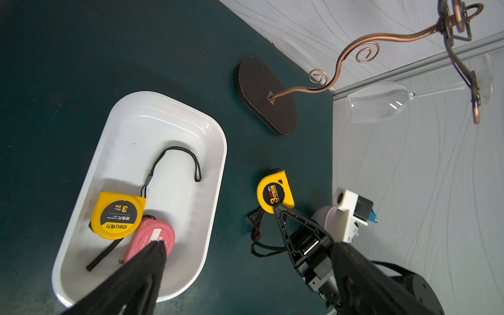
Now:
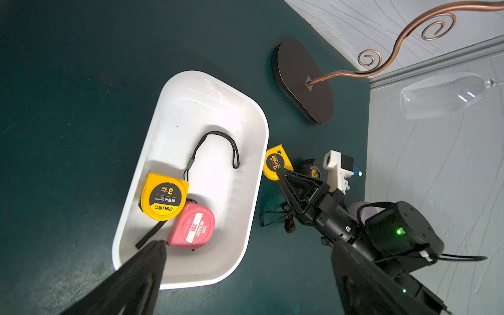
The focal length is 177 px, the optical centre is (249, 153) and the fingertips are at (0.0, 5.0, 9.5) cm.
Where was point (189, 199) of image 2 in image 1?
[146, 215]
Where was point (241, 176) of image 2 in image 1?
[203, 189]
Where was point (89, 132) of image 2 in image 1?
[33, 153]
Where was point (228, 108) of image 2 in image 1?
[189, 123]
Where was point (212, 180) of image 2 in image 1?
[174, 194]
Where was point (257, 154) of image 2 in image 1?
[217, 167]
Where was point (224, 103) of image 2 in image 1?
[185, 119]
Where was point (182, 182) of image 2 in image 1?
[138, 199]
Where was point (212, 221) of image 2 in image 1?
[172, 236]
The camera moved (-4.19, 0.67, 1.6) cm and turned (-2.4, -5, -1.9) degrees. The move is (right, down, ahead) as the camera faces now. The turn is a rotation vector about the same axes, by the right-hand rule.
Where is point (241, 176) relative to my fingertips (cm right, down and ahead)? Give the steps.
Match in image 1: (203, 189)
Lens distortion: small
Corrected for the turn = (203, 189) rotated by (2.4, 5, 1.9) degrees = (218, 179)
Disparity in x = 218 - 241 = -23 px
Pixels from centre = 218 - 249 = -31 px
Depth = (focal length * move right - pixels from centre * move ahead) / disparity = (177 * (-4.19) - (-31) * 1.6) / (-23) = (-741.63 - (-49.6)) / (-23) = -692.03 / (-23) = 30.1 cm
Right of the camera: about -1.4 cm
Down from the camera: about 3.6 cm
From the fingertips = (right, down, depth) - fingertips = (-1.4, 3.6, 30.1) - (0.0, 5.0, 9.5) = (-1.4, -1.4, 20.6) cm
Between the fingers? no
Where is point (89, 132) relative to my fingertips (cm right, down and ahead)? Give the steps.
Match in image 1: (33, 153)
Lens distortion: small
Corrected for the turn = (33, 153) rotated by (2.4, 5, 1.9) degrees = (68, 140)
Disparity in x = 68 - 89 = -21 px
Pixels from centre = 68 - 249 = -181 px
Depth = (focal length * move right - pixels from centre * move ahead) / disparity = (177 * (-4.19) - (-181) * 1.6) / (-21) = (-741.63 - (-289.6)) / (-21) = -452.03 / (-21) = 21.5 cm
Right of the camera: about -19.5 cm
Down from the camera: about -2.4 cm
From the fingertips = (right, down, depth) - fingertips = (-19.5, -2.4, 21.5) - (0.0, 5.0, 9.5) = (-19.5, -7.4, 12.0) cm
Between the fingers? no
